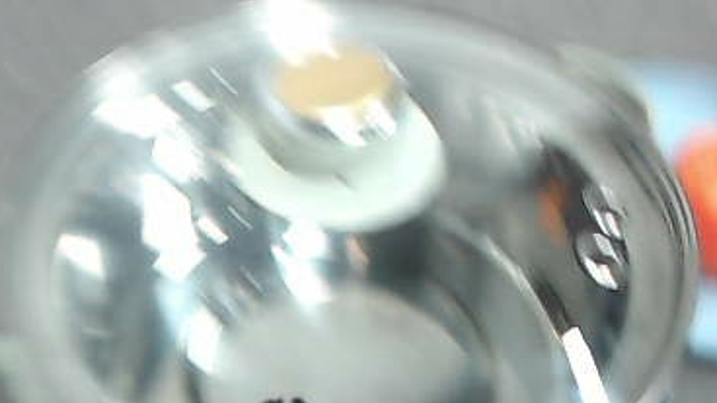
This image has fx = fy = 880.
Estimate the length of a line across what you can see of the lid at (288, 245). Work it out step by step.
Real size: about 23.7 cm
Edge pixels: (16, 192), (685, 323)
Size in pixels = sqrt((685 - 16)^2 + (323 - 192)^2) = 682 px
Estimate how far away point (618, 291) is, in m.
0.32
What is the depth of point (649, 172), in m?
0.32
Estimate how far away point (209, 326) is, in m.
0.42
